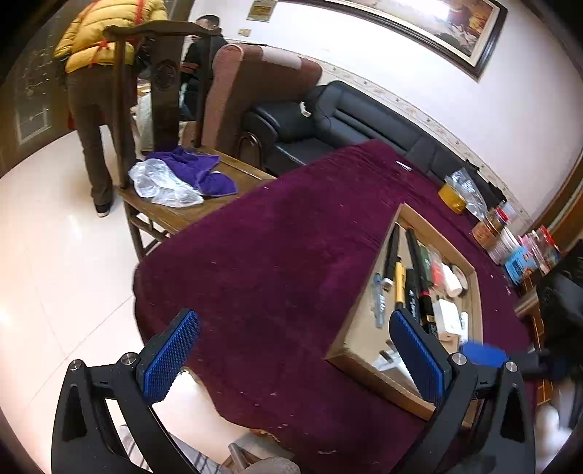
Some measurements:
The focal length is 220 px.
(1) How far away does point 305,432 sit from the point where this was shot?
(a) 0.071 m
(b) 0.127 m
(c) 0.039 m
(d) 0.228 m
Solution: b
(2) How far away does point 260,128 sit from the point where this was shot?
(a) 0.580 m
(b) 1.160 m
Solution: b
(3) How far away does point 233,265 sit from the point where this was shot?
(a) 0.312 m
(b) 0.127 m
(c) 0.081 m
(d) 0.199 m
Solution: d
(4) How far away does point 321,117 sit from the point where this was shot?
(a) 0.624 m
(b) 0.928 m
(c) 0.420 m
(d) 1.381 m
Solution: d
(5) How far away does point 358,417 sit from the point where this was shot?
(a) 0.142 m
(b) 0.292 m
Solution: a
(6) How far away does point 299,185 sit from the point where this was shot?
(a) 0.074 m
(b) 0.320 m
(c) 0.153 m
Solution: b
